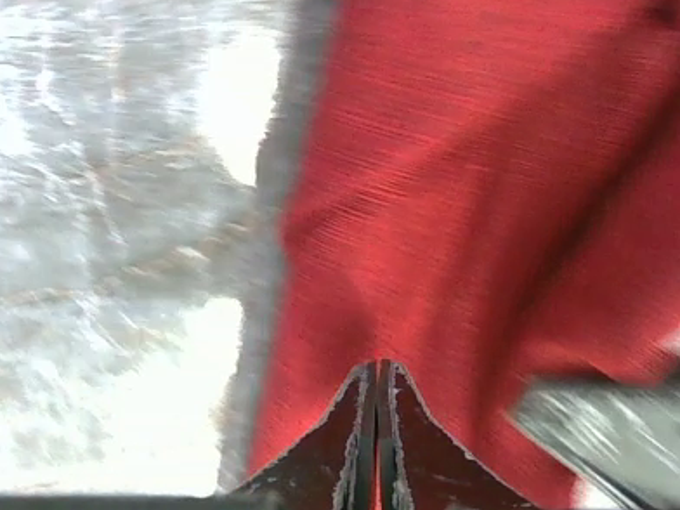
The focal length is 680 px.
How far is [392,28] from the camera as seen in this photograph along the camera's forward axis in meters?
0.142

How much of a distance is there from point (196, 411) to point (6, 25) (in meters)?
0.092

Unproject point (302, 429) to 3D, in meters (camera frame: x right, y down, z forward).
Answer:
(-0.009, 0.044, 0.172)

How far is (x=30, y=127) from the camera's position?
0.424 ft

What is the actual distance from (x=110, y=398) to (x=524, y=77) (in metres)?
0.119

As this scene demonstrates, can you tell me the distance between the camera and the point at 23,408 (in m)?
0.151

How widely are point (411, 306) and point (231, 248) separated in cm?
4.5

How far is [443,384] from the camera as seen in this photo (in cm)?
17.3

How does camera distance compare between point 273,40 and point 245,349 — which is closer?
point 273,40

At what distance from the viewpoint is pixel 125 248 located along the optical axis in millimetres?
145

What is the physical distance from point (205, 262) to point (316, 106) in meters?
0.042

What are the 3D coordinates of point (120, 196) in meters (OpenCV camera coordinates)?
(-0.044, -0.011, 0.140)

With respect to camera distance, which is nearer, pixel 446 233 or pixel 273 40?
pixel 273 40

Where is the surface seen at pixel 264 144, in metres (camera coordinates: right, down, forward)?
(-0.016, -0.023, 0.146)

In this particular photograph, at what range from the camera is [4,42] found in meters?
0.123

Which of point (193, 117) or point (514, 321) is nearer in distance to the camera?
point (193, 117)

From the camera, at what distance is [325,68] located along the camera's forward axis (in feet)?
0.472

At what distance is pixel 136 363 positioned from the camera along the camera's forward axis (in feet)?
0.512

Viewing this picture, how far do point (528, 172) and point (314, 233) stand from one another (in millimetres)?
52

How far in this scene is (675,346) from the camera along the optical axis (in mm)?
135
